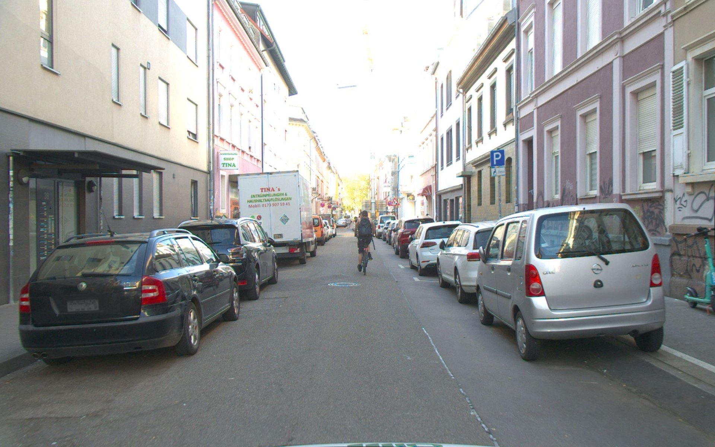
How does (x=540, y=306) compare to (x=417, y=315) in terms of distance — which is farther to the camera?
(x=417, y=315)

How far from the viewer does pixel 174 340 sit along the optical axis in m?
6.64

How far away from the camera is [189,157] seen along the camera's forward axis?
2239 cm

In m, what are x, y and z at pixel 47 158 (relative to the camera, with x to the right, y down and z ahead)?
(-6.03, -1.11, 11.47)

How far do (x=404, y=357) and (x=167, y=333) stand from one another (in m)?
2.58

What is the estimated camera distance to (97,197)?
1430 centimetres

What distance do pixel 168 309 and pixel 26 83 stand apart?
7.42 m

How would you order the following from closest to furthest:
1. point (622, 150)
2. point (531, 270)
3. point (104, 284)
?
1. point (104, 284)
2. point (531, 270)
3. point (622, 150)

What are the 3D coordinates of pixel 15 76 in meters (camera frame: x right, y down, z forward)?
(-6.34, -2.48, 10.95)

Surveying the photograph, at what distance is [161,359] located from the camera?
6796 mm

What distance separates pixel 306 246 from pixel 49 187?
13.8 metres

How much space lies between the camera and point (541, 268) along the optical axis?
21.3 ft

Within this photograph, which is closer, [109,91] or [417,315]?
[417,315]

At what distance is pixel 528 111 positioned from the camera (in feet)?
65.4

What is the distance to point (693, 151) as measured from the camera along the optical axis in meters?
10.1

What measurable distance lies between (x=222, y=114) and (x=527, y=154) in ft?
48.1

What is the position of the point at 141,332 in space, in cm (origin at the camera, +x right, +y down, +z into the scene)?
(-229, 111, 621)

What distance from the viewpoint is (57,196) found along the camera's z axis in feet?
41.8

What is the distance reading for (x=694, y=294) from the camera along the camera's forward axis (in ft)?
30.9

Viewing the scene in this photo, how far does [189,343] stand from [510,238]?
13.5 ft

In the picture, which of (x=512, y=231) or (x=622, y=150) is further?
(x=622, y=150)

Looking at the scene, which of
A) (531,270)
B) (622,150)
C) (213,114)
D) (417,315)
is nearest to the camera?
(531,270)

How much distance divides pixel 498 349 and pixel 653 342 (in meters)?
1.71
